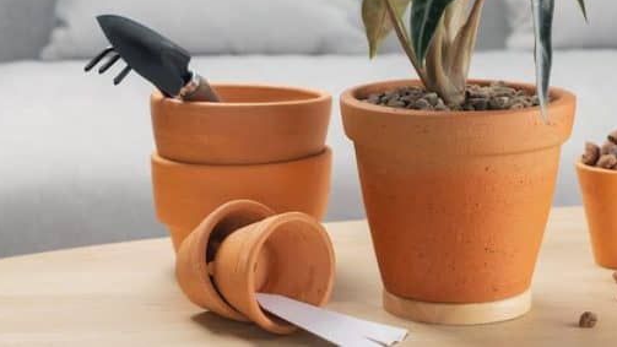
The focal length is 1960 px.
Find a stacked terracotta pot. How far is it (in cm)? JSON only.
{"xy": [241, 152], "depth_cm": 135.6}
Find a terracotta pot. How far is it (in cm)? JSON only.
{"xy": [456, 200], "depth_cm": 126.9}
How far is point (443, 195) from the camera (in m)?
1.267
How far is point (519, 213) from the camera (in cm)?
128.4
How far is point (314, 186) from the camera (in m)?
1.389
